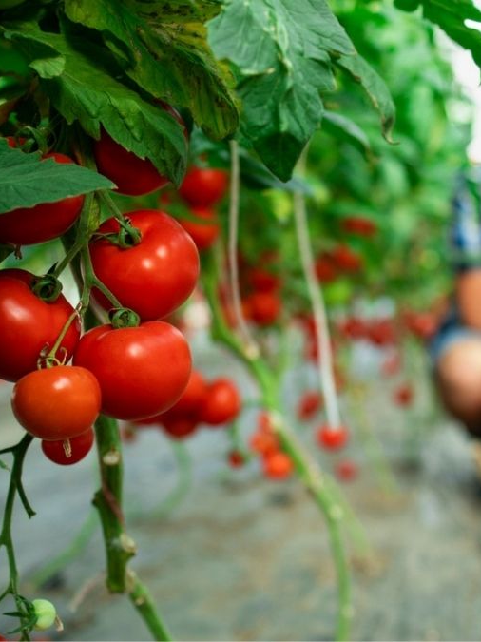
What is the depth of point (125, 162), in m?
0.463
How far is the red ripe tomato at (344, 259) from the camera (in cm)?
194.6
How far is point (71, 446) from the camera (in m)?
0.474
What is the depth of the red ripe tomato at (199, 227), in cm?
94.7
